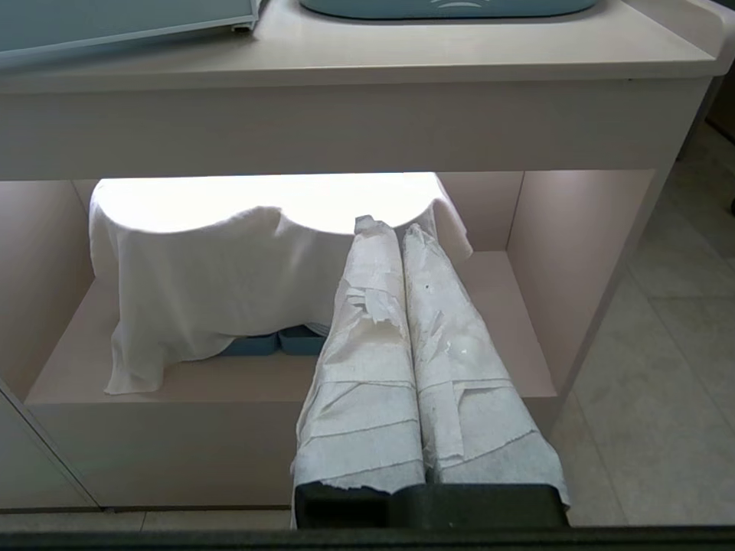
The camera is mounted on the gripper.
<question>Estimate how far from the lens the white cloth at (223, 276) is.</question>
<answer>Estimated at 70.1 centimetres.</answer>
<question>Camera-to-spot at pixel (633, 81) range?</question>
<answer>Roughly 43.4 centimetres.</answer>
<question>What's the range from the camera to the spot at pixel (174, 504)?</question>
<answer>That's 98.5 centimetres.</answer>
